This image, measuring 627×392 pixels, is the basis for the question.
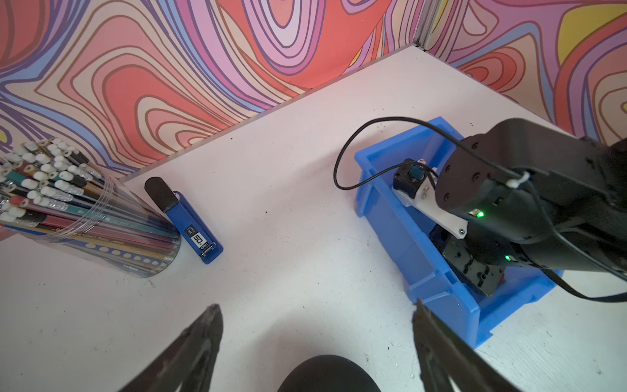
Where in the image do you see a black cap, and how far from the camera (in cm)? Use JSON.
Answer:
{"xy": [329, 376], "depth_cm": 19.3}

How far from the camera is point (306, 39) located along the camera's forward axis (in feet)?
1.620

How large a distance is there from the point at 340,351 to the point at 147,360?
0.246m

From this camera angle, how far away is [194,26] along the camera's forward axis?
0.366 metres

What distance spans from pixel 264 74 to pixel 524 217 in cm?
49.8

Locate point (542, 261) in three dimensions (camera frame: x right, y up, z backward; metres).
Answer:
(0.188, -0.053, -0.180)

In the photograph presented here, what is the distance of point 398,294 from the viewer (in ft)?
1.027

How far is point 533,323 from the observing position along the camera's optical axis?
0.293 metres

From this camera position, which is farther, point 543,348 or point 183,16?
point 183,16

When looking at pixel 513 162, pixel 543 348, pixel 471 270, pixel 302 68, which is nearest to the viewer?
pixel 513 162

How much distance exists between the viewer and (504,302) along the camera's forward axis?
0.256 m

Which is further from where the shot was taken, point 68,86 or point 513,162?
point 68,86

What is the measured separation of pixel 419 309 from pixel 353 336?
0.239 m

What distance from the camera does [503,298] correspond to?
0.267 m

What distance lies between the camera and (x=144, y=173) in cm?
43.0

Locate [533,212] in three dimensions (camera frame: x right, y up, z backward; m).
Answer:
(0.150, -0.013, -0.151)

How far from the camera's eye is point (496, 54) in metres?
0.569

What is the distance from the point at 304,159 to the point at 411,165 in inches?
8.92
